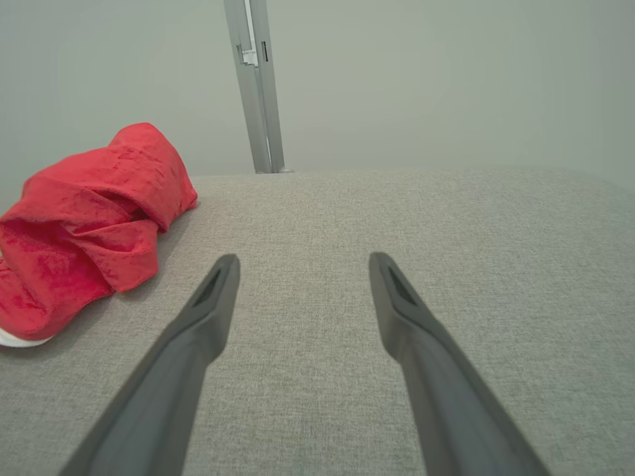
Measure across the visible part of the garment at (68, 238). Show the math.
Real span ~ 10.0 cm
Opposite edges: (31, 177), (103, 296)
Span in pixels = sqrt((103 - 31)**2 + (296 - 177)**2) = 139 px
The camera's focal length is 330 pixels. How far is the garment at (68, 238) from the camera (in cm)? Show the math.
Depth = focal length * real span / span in pixels = 330 * 10.0 / 139 = 23.7 cm
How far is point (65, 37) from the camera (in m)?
0.601
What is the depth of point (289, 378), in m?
0.187
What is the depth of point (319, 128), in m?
0.641
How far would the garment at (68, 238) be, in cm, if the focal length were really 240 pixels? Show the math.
Depth = focal length * real span / span in pixels = 240 * 10.0 / 139 = 17.3 cm
